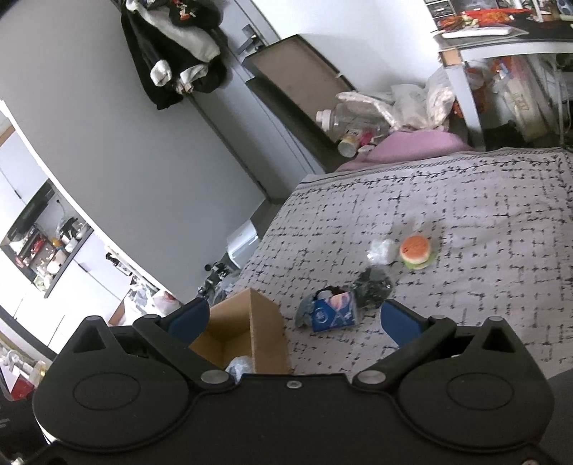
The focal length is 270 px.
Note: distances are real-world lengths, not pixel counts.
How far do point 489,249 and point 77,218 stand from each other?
3.01 meters

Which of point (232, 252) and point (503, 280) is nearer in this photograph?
point (503, 280)

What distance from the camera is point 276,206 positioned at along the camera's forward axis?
184.9 cm

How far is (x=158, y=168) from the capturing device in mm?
1312

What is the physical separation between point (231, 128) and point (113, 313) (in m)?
2.04

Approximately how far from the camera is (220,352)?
484mm

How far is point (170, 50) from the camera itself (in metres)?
0.91

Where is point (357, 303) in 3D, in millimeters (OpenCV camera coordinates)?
(96, 105, 393)

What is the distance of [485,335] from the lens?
2.50 inches

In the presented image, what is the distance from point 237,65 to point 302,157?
0.61 meters

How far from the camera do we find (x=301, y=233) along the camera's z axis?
2.029ft

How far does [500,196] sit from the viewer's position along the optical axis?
353mm

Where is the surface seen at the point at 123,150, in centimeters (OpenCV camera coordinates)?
(-90.0, -44.6, 115.1)

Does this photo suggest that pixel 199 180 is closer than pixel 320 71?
No

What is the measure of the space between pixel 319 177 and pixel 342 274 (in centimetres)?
37.5

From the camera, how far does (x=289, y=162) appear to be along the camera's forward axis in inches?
59.70

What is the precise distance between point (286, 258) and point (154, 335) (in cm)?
52.0

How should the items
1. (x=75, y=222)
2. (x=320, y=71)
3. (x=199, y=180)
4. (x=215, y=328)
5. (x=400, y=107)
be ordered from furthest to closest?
(x=75, y=222)
(x=199, y=180)
(x=320, y=71)
(x=400, y=107)
(x=215, y=328)

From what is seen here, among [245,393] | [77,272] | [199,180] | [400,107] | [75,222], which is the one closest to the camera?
[245,393]

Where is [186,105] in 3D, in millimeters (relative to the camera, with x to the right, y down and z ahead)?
(-656, -793, 1404)

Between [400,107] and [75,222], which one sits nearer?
[400,107]

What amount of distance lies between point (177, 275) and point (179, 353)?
1.50 meters

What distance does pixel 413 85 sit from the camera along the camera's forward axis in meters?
0.73
